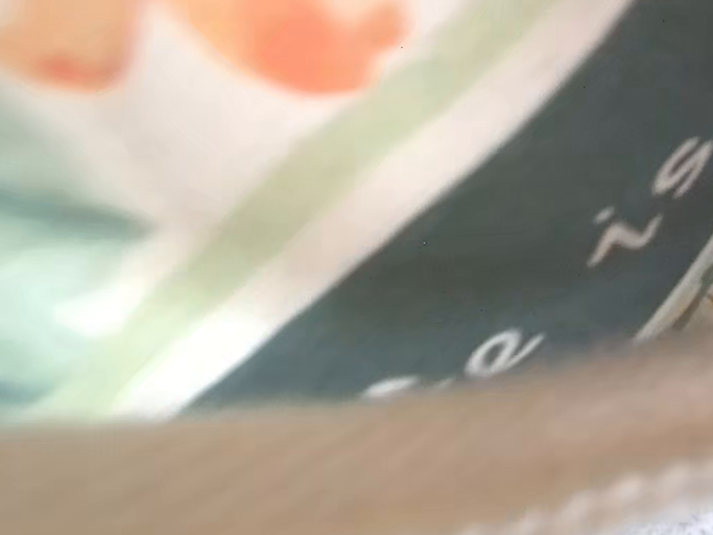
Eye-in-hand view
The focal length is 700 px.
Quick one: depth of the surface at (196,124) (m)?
0.052
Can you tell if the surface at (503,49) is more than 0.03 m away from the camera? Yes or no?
yes
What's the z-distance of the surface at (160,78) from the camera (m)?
0.050
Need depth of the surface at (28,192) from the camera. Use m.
0.054
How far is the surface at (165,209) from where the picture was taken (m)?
0.056
